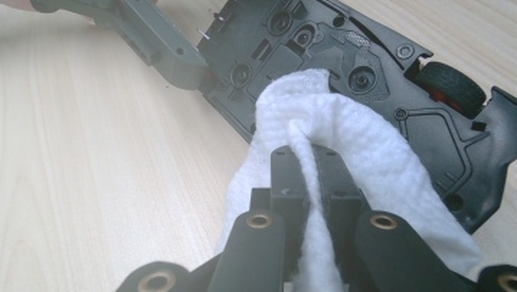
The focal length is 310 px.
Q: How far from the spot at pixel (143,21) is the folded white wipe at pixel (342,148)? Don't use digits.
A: four inches
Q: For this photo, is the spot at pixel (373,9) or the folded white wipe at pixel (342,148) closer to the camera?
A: the folded white wipe at pixel (342,148)
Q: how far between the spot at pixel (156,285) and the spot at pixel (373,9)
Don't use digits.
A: eight inches
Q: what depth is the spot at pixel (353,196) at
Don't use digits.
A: three inches
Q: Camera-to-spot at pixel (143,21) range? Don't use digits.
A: five inches
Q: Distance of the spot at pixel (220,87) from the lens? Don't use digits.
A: six inches
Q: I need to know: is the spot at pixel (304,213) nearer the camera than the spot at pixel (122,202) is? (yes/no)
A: yes
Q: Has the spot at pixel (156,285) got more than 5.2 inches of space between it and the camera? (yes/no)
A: no
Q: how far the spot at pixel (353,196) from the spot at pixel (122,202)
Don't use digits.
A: five inches
